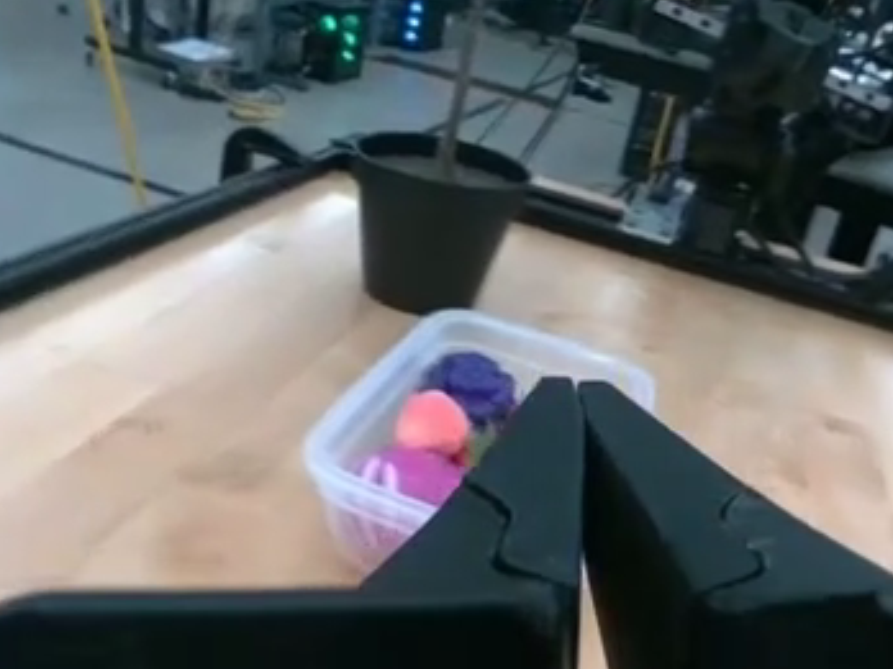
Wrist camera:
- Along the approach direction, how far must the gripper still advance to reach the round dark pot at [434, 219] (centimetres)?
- Approx. 41.0 centimetres.
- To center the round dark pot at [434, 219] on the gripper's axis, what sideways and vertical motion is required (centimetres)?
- 5.7 centimetres left and 8.8 centimetres down.
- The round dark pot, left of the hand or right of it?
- Left.
